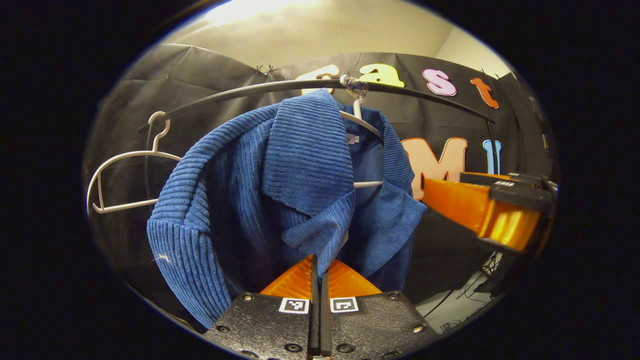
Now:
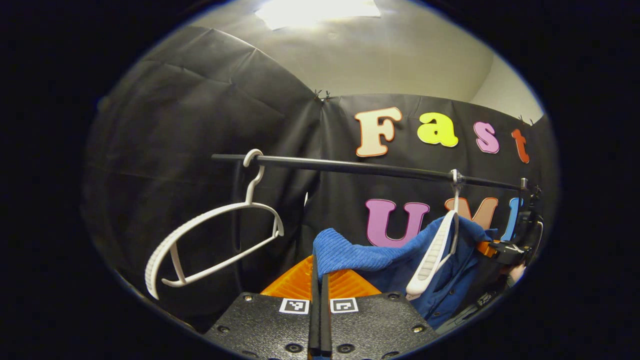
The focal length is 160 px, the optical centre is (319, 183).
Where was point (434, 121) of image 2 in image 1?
[375, 70]
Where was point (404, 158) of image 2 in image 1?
hidden
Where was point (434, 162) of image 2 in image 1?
[379, 105]
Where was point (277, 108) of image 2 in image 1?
[213, 88]
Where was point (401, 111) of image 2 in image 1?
[339, 67]
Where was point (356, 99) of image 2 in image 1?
[296, 66]
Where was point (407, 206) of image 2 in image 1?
hidden
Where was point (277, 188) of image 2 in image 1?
hidden
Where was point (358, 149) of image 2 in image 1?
hidden
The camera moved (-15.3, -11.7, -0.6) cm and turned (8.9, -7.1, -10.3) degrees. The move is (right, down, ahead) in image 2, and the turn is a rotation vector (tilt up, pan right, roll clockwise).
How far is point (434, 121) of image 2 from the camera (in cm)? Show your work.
In image 1: (375, 70)
Lens distortion: too large to triangulate
Depth: about 67.2 cm
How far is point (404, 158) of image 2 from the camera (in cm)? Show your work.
In image 1: hidden, so can't triangulate
Depth: about 72.1 cm
